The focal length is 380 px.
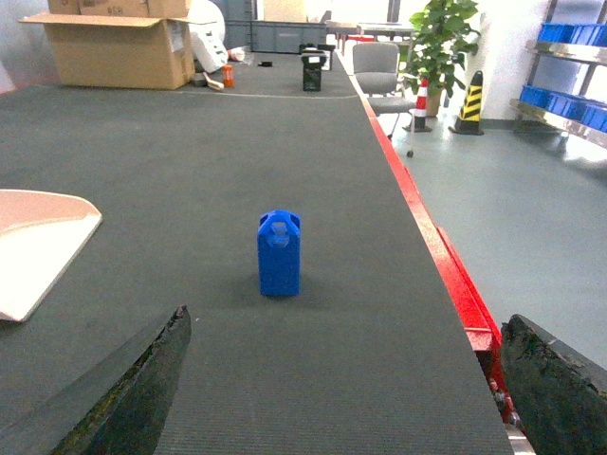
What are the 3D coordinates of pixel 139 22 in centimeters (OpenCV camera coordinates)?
(-59.8, -72.9, 130.5)

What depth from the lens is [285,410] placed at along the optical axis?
313mm

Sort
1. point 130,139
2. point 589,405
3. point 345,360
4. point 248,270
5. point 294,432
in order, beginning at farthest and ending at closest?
point 130,139 > point 248,270 > point 345,360 > point 294,432 > point 589,405

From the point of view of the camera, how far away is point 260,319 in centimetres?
40.0

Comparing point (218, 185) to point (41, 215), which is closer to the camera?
point (41, 215)

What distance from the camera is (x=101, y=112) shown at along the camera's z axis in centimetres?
114.2

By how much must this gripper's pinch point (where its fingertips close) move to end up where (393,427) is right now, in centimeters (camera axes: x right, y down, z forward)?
(5.6, 13.5, 20.3)

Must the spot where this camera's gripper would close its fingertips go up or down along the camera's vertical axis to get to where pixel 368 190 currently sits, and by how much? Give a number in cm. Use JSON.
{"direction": "up", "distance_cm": 10.4}

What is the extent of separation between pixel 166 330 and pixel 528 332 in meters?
0.084

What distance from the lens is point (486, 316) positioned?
0.416 meters

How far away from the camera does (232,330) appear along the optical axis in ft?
1.264

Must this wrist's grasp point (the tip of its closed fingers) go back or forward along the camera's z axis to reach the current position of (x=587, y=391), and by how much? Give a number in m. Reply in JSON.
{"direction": "back", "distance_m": 0.030}

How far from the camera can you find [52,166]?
0.764 metres

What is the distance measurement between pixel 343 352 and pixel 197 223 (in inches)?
12.72

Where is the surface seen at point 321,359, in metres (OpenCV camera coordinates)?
(0.009, 0.121, 0.359)

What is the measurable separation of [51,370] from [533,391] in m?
0.392

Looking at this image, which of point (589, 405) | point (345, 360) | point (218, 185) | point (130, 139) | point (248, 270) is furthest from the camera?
point (130, 139)

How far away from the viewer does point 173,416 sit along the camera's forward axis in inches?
12.02

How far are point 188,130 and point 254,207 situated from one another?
0.506 metres

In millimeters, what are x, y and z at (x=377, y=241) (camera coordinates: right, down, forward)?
(95, 13, 553)

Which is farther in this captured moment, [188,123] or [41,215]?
[188,123]

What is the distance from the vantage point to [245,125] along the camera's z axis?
1.072 metres

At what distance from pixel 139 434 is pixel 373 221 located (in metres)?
0.553

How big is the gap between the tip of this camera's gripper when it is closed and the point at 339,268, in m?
0.386

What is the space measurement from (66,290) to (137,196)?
264mm

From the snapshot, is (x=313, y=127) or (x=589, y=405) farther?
(x=313, y=127)

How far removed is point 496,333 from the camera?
1.296 ft
